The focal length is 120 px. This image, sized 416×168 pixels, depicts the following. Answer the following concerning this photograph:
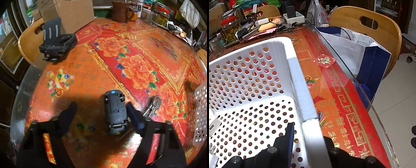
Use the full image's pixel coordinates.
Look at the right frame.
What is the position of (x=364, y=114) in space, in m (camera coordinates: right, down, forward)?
(0.108, 0.059, 0.226)

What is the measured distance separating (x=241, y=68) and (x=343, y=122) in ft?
0.715

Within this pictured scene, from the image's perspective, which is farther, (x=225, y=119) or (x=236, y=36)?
(x=236, y=36)

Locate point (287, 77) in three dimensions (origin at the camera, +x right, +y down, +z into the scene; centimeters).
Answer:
(-4.5, -1.3, 22.0)

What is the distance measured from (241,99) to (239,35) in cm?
45.1

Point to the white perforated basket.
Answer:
(302,88)

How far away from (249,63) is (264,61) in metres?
0.027

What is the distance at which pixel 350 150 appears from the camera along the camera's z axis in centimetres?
17.8

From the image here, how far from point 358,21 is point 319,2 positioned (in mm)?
380

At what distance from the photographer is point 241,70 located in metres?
0.198

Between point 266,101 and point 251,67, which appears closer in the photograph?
point 251,67

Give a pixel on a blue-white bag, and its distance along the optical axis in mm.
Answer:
(363,52), 424 mm

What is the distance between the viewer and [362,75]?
1.595 ft

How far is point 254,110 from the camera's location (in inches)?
9.11

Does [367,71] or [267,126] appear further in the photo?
[367,71]

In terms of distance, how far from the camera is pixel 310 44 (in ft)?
1.460

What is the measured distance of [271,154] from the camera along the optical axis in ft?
0.237

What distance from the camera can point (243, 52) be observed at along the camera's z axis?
7.11 inches

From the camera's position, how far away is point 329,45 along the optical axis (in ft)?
1.416
